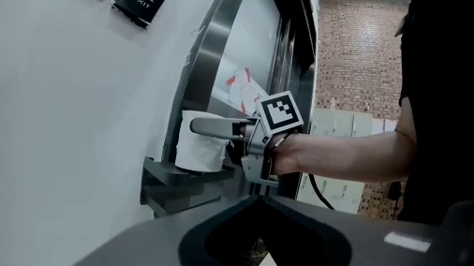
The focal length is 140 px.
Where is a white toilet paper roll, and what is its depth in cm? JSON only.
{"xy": [199, 153], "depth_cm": 23.1}
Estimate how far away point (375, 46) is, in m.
2.152
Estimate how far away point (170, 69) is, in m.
0.274
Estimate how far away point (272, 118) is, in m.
0.225
